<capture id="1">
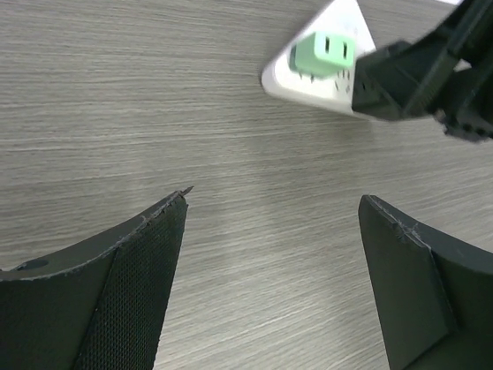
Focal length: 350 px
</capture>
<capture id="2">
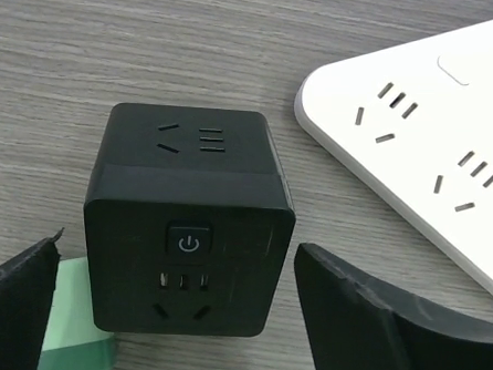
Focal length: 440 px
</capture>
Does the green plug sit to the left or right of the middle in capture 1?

Right.

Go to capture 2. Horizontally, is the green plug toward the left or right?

Left.

